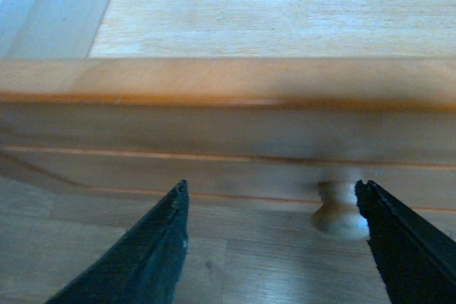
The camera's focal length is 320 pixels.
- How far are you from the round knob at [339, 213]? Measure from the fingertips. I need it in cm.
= 2.7
